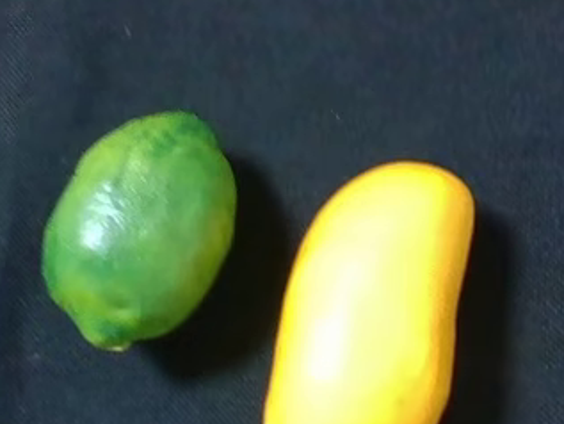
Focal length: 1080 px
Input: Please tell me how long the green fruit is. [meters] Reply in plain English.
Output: Estimated 0.09m.
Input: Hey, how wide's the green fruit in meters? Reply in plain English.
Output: Probably around 0.06m.
